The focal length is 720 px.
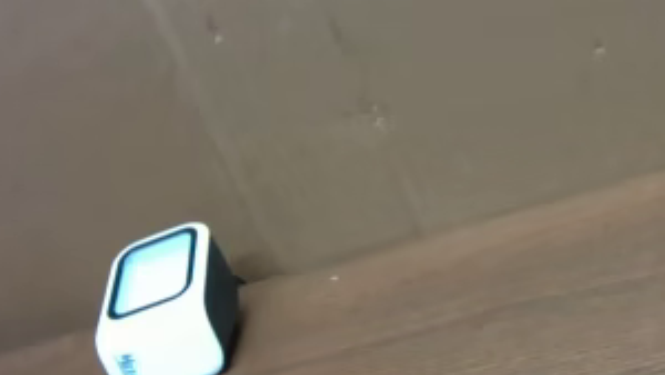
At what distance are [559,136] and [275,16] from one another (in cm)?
25.4

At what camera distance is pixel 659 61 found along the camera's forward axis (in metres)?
0.55

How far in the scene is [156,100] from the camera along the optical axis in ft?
2.24

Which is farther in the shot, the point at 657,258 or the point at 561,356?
the point at 657,258

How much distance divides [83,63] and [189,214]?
15.8 centimetres

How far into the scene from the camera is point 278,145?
66.9 centimetres

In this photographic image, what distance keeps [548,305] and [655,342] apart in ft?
0.30

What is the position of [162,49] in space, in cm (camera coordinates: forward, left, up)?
(65.9, 13.8, 11.5)

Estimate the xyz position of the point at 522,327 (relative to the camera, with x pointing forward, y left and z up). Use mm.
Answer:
(454, -124, -91)

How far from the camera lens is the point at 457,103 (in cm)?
60.6

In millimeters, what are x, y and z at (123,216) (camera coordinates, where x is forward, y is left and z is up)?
(746, 196, -30)

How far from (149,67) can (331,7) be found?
17.3 centimetres

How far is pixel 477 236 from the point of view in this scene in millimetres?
610

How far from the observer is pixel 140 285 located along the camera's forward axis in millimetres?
611

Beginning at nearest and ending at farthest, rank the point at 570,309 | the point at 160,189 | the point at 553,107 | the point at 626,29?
the point at 570,309 → the point at 626,29 → the point at 553,107 → the point at 160,189

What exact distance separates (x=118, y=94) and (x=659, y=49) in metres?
0.47

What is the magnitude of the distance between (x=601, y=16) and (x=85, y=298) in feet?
1.92

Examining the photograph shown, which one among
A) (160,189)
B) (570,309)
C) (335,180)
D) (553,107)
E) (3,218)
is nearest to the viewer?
(570,309)

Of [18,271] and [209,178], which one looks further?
[18,271]

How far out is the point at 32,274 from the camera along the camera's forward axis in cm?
80.9

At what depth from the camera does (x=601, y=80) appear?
1.854ft

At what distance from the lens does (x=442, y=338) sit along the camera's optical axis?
48.6 cm

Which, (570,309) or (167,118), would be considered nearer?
(570,309)
